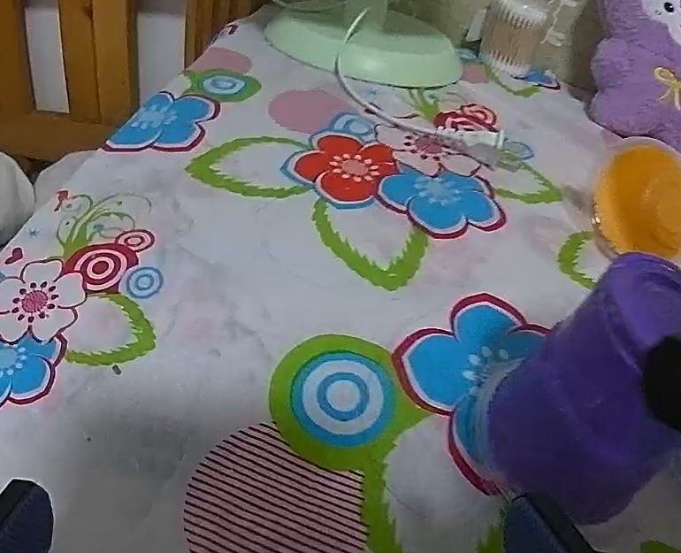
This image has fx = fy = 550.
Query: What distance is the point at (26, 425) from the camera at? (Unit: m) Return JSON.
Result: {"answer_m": 0.154}
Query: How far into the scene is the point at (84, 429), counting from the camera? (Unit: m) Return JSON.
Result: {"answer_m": 0.159}
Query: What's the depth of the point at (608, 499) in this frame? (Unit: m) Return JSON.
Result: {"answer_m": 0.151}
